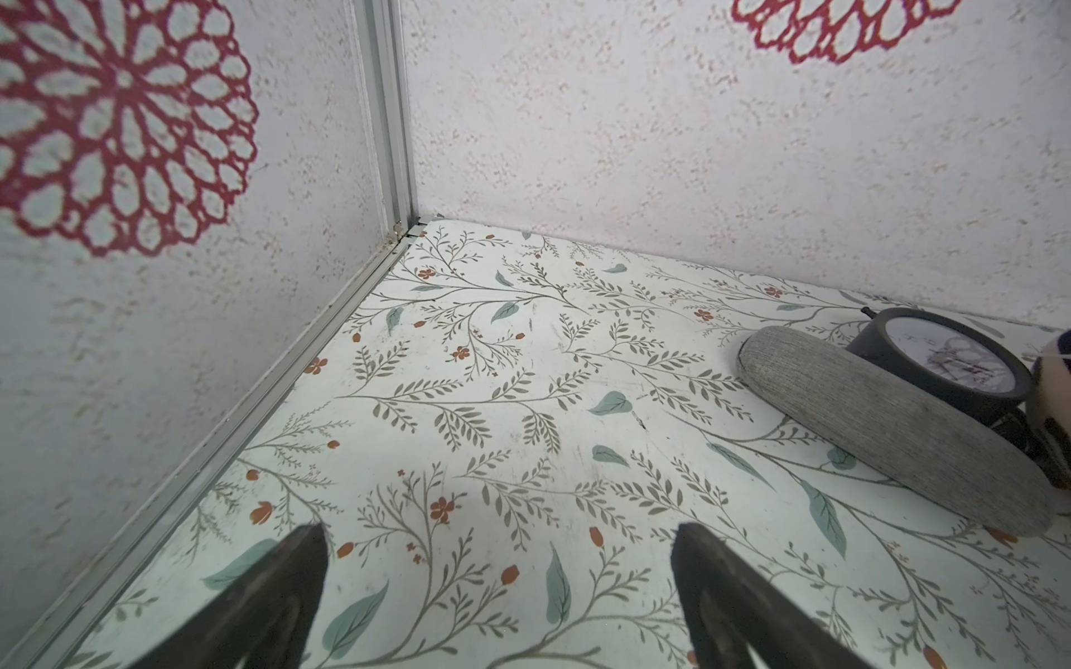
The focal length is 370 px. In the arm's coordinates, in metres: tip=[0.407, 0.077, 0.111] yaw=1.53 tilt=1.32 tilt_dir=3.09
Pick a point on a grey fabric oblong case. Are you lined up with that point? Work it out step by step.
Grey fabric oblong case: pixel (893, 441)
Where the gripper would land if lowered straight down: (504, 646)
Gap right in the image ≈ 0.230 m
Gap up in the image ≈ 0.086 m
Image right, in the arm's axes = (cos(yaw), sin(yaw)) = (cos(1.53), sin(1.53)) = (0.041, 0.999)
Image up, in the arm's axes = (-sin(yaw), cos(yaw)) = (-0.999, 0.041)
Move = gap right × image right + gap up × image up = 0.230 × (0.041, 0.999) + 0.086 × (-0.999, 0.041) = (-0.076, 0.233) m
Goal = tip + move = (0.407, 0.077) + (-0.076, 0.233) = (0.331, 0.310) m
Distance to move = √((-0.076)² + 0.233²) = 0.245 m
Lined up (within 0.02 m)? 0.245 ≥ 0.02, so no
